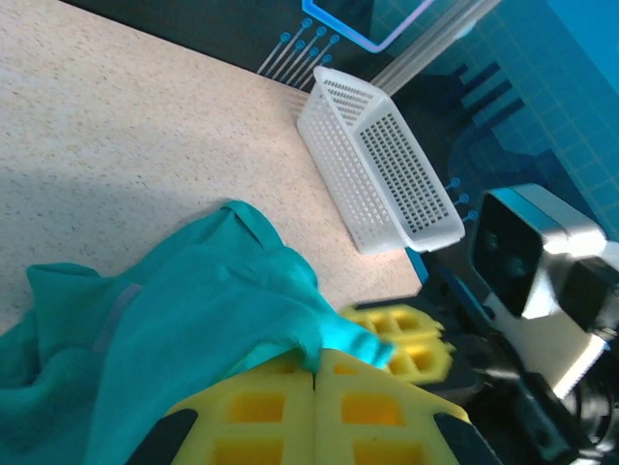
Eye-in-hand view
What distance is there between point (60, 169) and point (73, 138)? Use centimetres. Digits only. -> 4.4
Tell me how much more distant point (425, 98) is than point (546, 156). Use centimetres. Digits only. -> 15.0
So is point (73, 138) further from the camera than 18 cm, would you say? Reply YES or NO. -> YES
What is the distance between point (384, 170) and point (425, 98), measured point to point? Use centimetres. Digits only. -> 17.3
need distance point (368, 199) to point (338, 83)
Use centimetres. Digits only. -> 24.3
